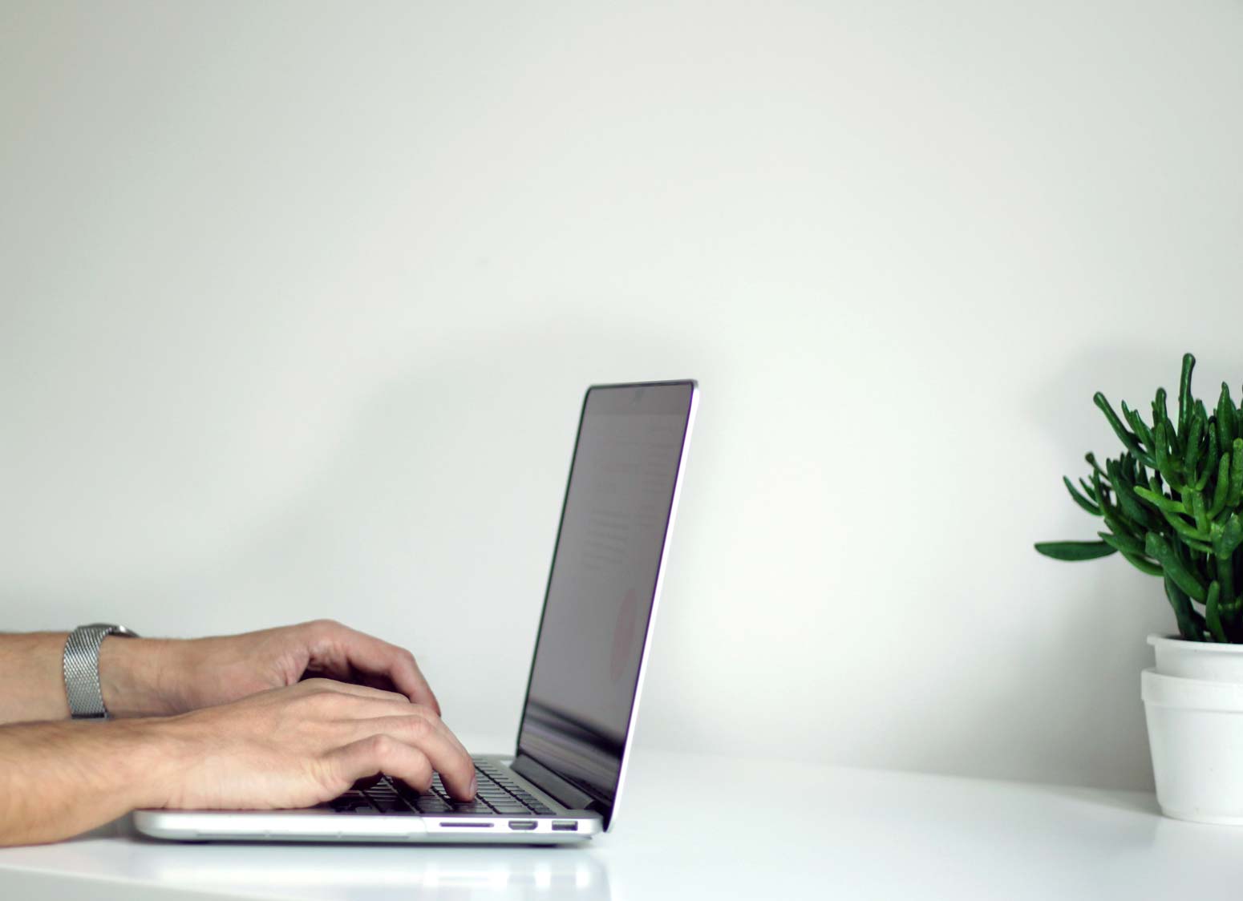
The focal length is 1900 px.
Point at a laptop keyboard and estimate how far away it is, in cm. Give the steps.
Location: (440, 801)
Edges: (328, 803), (552, 810)
Span in pixels = √((552 - 328)² + (810 - 803)²) = 224 px
Physical span ≈ 10.4 cm
Distance from the camera = focal length × physical span / span in pixels = 1900 × 10.4 / 224 = 88.2 cm
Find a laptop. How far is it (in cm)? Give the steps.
Location: (562, 663)
Edges: (398, 842), (696, 384)
Span in pixels = √((696 - 398)² + (842 - 384)²) = 546 px
Physical span ≈ 26.6 cm
Distance from the camera = focal length × physical span / span in pixels = 1900 × 26.6 / 546 = 92.6 cm
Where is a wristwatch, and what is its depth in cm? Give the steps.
Location: (87, 668)
Edges: (78, 718), (95, 623)
Span in pixels = √((95 - 78)² + (718 - 623)²) = 97 px
Physical span ≈ 5.4 cm
Distance from the camera = focal length × physical span / span in pixels = 1900 × 5.4 / 97 = 105.8 cm
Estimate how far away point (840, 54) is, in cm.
112.3
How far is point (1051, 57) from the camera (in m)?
1.078
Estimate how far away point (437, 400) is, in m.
1.212
